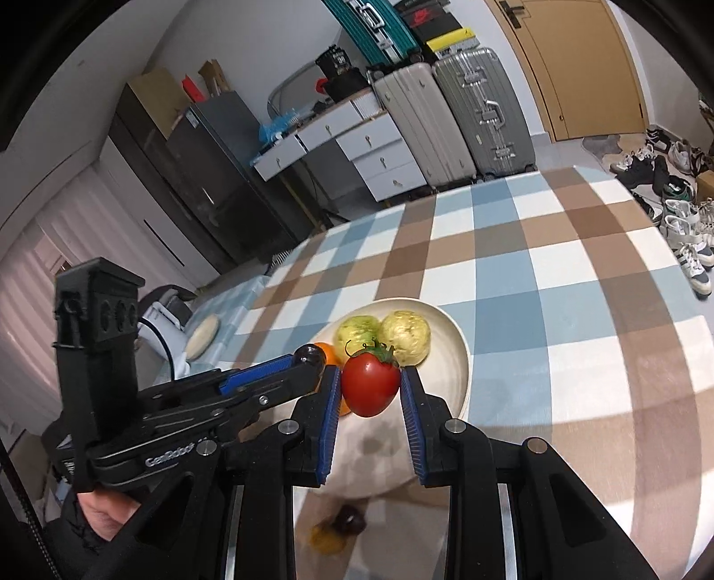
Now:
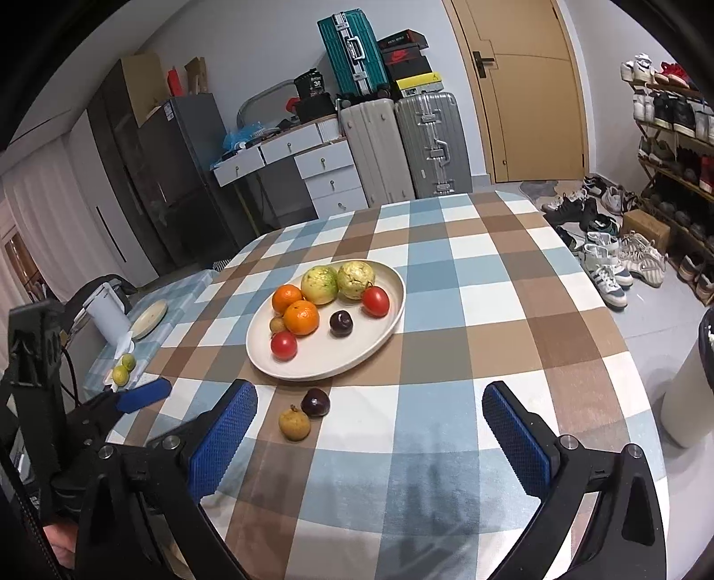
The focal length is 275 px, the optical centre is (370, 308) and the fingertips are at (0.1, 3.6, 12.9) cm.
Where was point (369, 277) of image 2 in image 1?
[421, 340]
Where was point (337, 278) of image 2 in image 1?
[377, 338]
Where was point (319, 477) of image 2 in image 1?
out of view
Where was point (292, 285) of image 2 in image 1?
[326, 344]
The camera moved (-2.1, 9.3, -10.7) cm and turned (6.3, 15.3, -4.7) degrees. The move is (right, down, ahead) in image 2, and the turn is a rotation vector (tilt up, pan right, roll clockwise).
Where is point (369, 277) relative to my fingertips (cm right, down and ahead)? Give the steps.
Same point in image 1: (421, 340)
Lens distortion: small
With the camera's turn undone = (421, 340) rotated by (-6.3, -15.3, 4.7) degrees = (343, 372)
Shift in y = 372 - 277 = 95 px
Pixels from centre = 372 - 308 = 64 px
Depth = (focal length · move down - pixels from centre · move ahead) / shift = (275 · 9.3 - 64 · (-10.7)) / 95 = (2557.5 - (-684.8)) / 95 = 3242.3 / 95 = 34.1 cm
Right of the camera = (x - centre x) · depth / focal length = (369 - 370) · 34.1 / 275 = -0.1 cm
Down from the camera = (y - centre y) · depth / focal length = (277 - 308) · 34.1 / 275 = -3.8 cm
From the fingertips = (right, down, depth) - fingertips = (-0.1, -3.8, 34.1) - (0.1, 3.6, 12.9) = (-0.2, -7.4, 21.2) cm
Would the fingertips close on that exact spot? no
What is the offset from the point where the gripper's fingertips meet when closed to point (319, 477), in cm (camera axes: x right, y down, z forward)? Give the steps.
Same point in image 1: out of view, so can't triangulate
Estimated depth ≈ 19.2 cm
Right of the camera ≈ -4.1 cm
Down from the camera ≈ 13.9 cm
From the fingertips = (right, down, depth) - fingertips = (-4.1, 13.9, 19.2) - (0.1, 3.6, 12.9) = (-4.2, 10.3, 6.3) cm
Would the fingertips close on that exact spot? no
